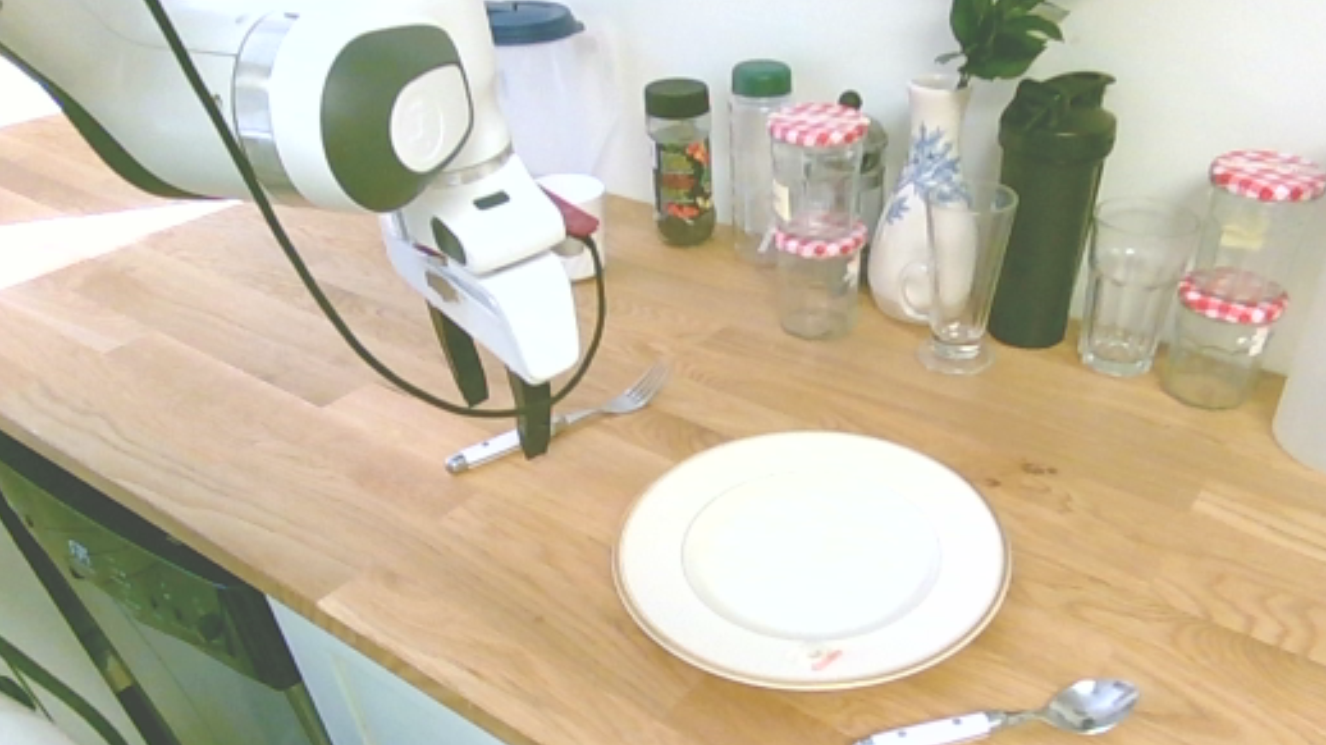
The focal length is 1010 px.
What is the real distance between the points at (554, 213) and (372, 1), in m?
0.146
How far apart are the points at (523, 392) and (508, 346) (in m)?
0.052
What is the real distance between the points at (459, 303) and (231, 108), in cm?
20.2
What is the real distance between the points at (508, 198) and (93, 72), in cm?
20.6
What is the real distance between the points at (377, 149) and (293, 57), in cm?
5.2
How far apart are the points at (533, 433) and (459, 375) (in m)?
0.092
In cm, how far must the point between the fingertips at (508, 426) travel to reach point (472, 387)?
4.3
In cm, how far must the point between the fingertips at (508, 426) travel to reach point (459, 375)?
5.2
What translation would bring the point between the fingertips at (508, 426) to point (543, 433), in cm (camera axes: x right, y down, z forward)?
3.7, 0.9, -4.0
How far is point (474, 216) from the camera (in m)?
0.589
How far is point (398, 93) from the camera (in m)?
0.483
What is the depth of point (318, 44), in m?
0.472
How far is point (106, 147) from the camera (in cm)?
50.2
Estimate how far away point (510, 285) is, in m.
0.599
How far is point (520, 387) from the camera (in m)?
0.679
